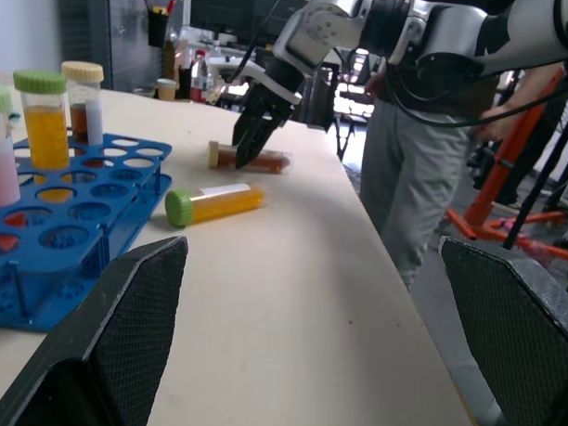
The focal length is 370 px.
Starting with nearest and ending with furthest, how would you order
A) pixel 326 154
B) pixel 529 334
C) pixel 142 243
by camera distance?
pixel 529 334 < pixel 142 243 < pixel 326 154

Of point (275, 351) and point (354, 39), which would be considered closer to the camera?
point (275, 351)

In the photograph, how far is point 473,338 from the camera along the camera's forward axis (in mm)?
83

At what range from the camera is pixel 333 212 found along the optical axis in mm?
434

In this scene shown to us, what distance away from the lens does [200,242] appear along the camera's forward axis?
0.324m

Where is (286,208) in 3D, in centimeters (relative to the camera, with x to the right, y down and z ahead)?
(0.3, -0.5, 41.8)

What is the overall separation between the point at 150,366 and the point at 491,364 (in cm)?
7.2

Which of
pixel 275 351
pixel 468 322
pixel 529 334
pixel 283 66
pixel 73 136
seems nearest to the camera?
pixel 529 334

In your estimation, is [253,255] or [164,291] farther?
[253,255]

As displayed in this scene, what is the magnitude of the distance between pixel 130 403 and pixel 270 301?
0.210m

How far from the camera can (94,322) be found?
0.060 metres

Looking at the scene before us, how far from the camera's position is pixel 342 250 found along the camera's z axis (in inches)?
14.10

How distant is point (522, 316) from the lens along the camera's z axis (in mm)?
67

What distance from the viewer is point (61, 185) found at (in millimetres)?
281

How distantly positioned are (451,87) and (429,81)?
0.094 ft

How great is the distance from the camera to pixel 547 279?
0.222ft

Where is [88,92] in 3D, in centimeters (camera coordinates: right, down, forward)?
(-18.5, -11.5, 34.5)

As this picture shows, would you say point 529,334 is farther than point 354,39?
No

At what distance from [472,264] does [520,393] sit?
0.028 m

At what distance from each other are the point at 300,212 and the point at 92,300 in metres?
0.357

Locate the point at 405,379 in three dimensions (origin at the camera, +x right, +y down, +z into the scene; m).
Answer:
(0.076, 0.104, 0.228)

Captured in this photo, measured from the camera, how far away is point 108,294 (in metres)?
0.065

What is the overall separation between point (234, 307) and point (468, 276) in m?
0.196
